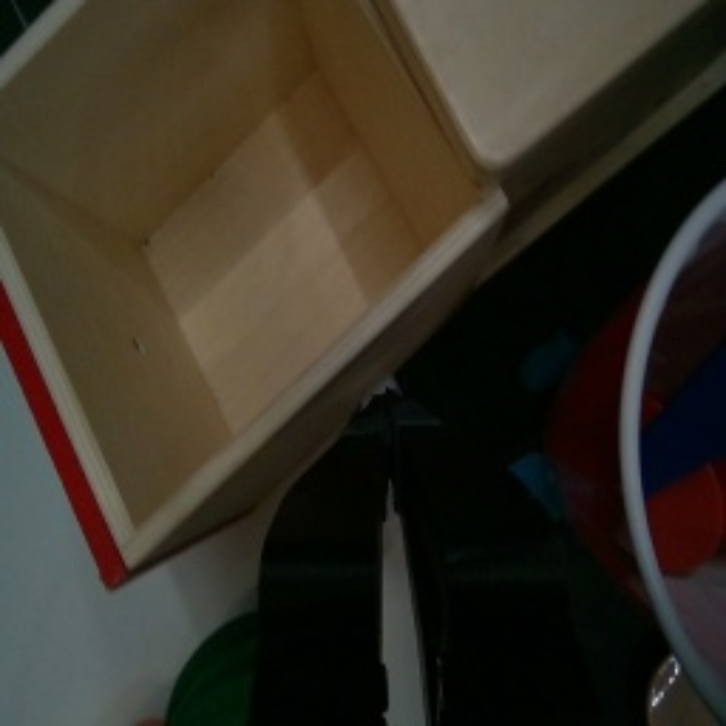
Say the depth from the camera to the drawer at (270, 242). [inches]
8 in
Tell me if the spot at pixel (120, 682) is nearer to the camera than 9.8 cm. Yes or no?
no
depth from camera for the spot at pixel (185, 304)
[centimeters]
21 cm
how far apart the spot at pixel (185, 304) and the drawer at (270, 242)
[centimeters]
5 cm
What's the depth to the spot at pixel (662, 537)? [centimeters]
15 cm
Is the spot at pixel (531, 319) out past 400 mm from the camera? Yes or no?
no
